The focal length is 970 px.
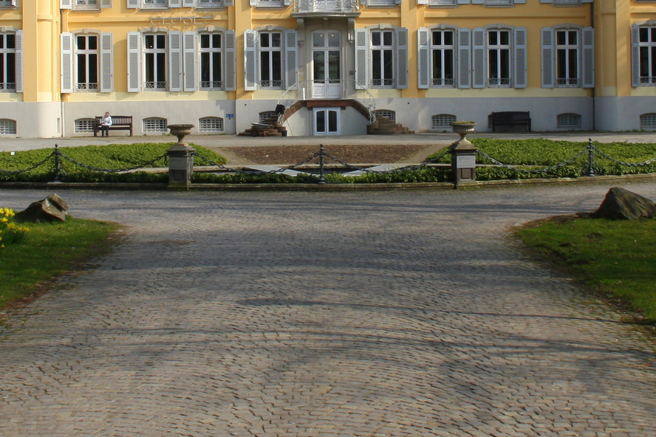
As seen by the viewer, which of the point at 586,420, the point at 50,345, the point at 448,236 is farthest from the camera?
the point at 448,236

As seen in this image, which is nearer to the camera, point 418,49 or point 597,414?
point 597,414

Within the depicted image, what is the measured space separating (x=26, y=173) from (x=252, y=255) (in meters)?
10.6

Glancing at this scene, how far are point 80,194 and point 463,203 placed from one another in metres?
7.35

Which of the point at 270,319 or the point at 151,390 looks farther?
the point at 270,319

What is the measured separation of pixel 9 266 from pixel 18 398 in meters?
4.82

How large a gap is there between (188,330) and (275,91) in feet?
96.3

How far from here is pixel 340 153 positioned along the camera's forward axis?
2560cm

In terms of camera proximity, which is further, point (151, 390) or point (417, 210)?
point (417, 210)

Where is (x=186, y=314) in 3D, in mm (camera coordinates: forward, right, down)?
(8099, -1168, 791)

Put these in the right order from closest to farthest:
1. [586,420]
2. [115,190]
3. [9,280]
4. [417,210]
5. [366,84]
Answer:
[586,420], [9,280], [417,210], [115,190], [366,84]

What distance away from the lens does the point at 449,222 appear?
45.3 ft

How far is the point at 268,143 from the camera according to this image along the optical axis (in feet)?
93.1

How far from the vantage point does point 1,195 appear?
18.4 metres

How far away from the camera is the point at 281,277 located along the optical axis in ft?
31.6

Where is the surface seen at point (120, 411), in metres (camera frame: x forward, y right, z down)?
(5.57, -1.17, 1.08)

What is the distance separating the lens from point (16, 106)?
3526cm

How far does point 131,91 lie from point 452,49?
1235cm

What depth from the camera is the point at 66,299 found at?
9.01 meters

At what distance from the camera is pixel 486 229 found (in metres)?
13.1

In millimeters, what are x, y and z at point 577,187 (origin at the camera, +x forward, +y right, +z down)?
(18436, 4736, -601)

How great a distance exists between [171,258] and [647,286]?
5.11m

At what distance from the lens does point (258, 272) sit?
9.98 metres
